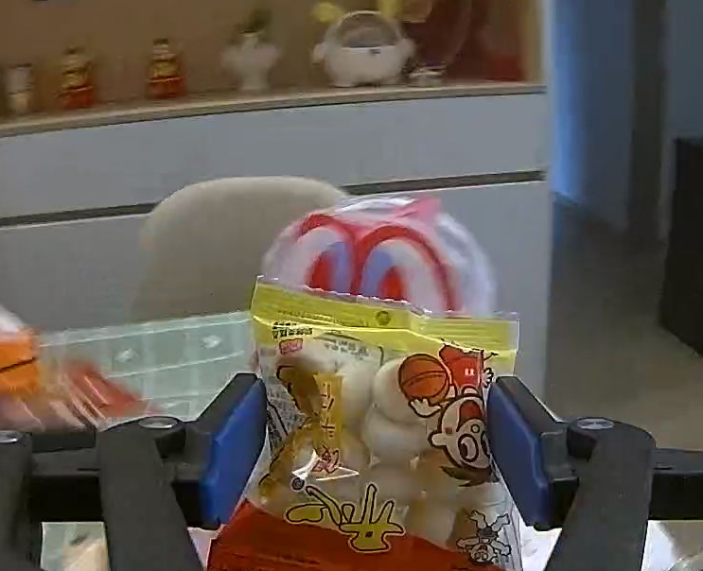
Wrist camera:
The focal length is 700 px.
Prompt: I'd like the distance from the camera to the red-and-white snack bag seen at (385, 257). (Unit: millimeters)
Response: 538

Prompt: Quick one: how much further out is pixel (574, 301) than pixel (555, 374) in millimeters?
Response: 439

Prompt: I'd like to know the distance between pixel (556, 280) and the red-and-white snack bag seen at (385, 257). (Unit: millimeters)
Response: 2405

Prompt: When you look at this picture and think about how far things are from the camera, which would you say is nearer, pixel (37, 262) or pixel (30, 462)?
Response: pixel (30, 462)

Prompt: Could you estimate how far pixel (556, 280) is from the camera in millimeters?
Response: 2803

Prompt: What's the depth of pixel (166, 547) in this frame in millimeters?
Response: 67

